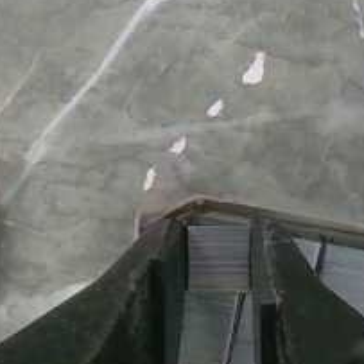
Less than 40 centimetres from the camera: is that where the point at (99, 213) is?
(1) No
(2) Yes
2
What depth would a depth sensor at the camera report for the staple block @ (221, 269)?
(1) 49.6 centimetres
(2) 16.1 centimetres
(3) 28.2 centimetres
2
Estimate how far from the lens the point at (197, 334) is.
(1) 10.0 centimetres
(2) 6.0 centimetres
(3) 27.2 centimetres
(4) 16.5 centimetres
4
